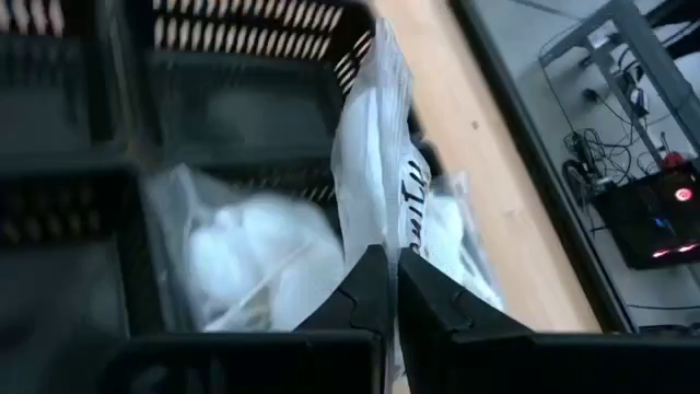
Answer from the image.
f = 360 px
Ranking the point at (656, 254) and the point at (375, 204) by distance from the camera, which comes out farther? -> the point at (656, 254)
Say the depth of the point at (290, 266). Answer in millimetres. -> 152 mm
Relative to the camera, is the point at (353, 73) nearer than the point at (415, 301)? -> no
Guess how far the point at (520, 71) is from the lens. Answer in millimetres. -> 2206 mm
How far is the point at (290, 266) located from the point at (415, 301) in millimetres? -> 87 mm
